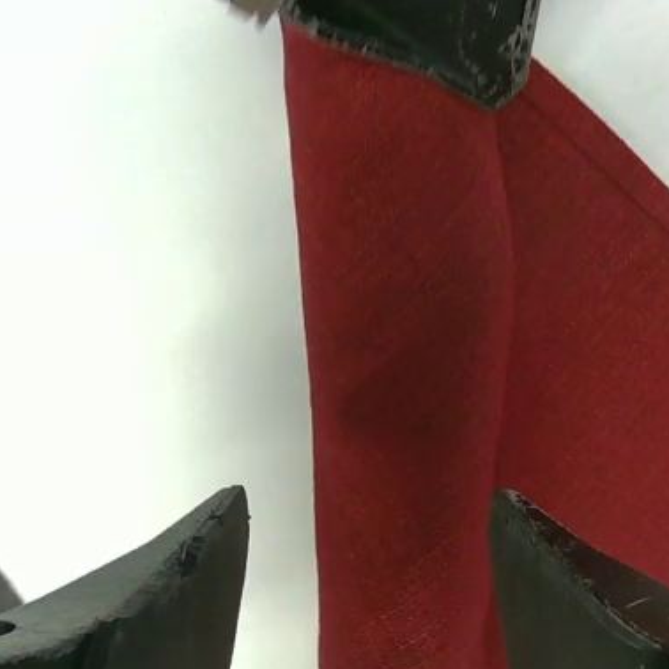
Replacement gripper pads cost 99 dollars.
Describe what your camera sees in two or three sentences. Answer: A piece of dark red fabric with a fold along it lies on a plain white surface. Two dark, worn gripper fingers reach in from the bottom corners, and a dark, scuffed object with an angular edge is partly visible at the top.
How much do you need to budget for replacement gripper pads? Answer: 99 dollars
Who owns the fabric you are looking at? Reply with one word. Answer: Unknown
Robot, how far forward along the gripper's pointing direction is the point at column 409, row 29 from your fingertips in millimeters? Reply in plain English. Answer: In the gripper's forward direction, the gap from the tips to the point at column 409, row 29 measures 86 mm.
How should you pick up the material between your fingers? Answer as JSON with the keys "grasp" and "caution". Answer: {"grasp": "pinch the folded edge gently between both fingers", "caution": "lift slowly so it does not snag or slip"}
How far sideways must you move the gripper to be aligned with the point at column 409, row 29 in millimeters? Reply in plain English. Answer: Relative to the jaws, the side-to-side position of the point at column 409, row 29 is 9 mm right.
